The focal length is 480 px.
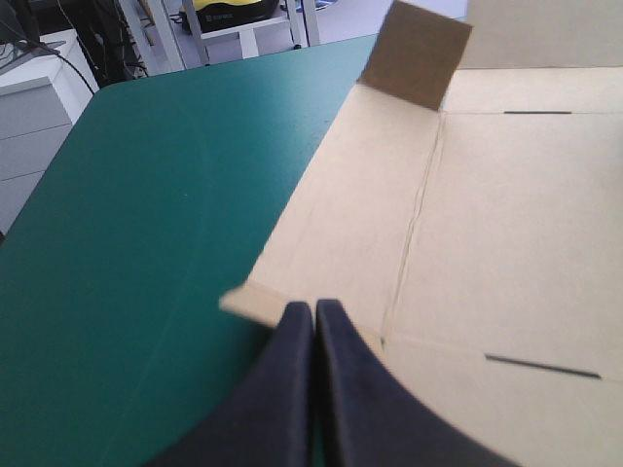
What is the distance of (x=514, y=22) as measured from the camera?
0.43 metres

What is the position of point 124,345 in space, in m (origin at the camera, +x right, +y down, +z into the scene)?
(-0.131, 0.097, 0.346)

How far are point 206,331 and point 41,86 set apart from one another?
126.2 centimetres

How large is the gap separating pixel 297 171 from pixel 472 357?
0.860 feet

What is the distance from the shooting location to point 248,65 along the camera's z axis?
0.70 metres

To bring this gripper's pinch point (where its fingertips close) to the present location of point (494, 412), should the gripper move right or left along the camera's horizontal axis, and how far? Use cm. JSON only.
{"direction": "right", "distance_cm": 9.3}

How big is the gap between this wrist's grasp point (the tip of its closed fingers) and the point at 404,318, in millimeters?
181

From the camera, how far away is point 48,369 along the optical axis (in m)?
0.34

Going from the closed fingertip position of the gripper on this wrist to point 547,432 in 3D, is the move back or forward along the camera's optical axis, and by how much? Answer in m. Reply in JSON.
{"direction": "forward", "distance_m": 0.117}

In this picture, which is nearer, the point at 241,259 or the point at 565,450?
the point at 565,450

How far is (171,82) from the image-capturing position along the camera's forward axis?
0.70 metres

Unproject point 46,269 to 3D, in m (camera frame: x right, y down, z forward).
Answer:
(-0.228, 0.053, 0.424)

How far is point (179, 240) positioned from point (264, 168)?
0.387 ft

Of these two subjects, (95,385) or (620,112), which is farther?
(620,112)

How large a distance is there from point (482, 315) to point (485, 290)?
0.063 feet

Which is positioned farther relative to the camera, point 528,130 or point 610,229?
point 528,130

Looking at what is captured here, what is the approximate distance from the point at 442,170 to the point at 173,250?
0.23 meters

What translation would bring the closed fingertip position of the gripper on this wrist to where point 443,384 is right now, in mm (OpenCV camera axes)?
(72, 63, 142)

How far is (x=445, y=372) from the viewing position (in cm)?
26.6

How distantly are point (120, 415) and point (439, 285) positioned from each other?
0.22 metres

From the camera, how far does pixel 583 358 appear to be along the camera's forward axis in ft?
0.86

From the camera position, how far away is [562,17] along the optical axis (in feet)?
1.38

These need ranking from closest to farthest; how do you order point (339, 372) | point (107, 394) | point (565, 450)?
point (339, 372), point (565, 450), point (107, 394)

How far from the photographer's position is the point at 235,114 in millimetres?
594

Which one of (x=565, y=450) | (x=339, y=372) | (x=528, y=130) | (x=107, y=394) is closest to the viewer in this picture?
(x=339, y=372)

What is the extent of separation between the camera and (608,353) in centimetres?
26.5

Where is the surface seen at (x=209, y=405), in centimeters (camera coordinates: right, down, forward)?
(-6.0, 12.1, 29.9)
